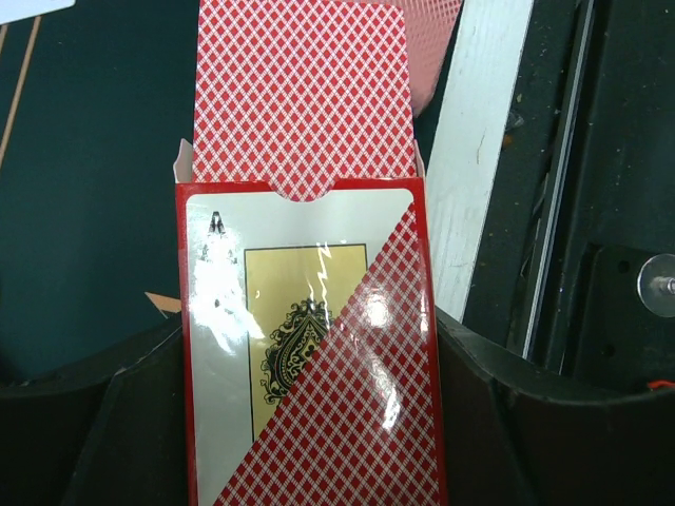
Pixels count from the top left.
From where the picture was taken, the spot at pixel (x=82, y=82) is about 19 cm away.
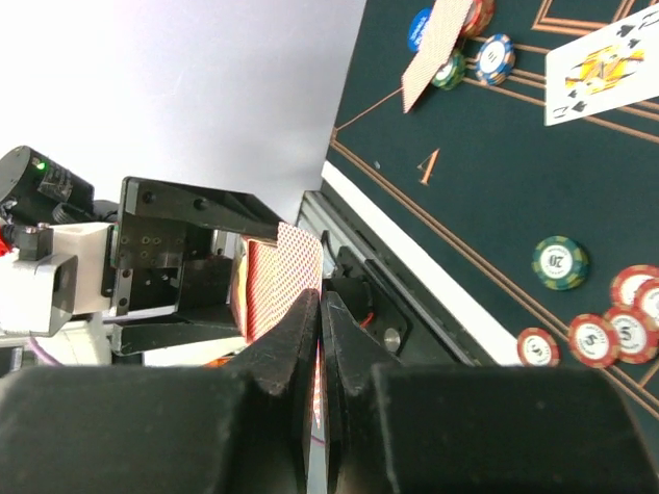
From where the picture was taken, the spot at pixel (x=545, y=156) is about 35 cm away.
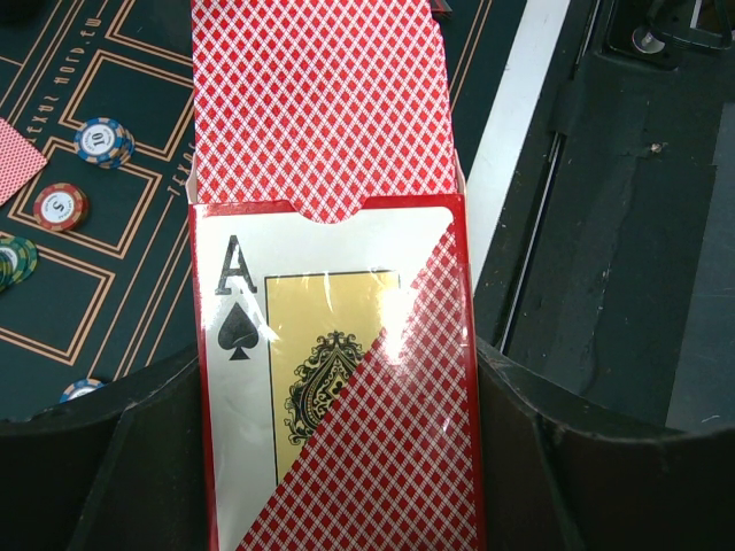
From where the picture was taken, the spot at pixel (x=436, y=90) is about 11 cm away.
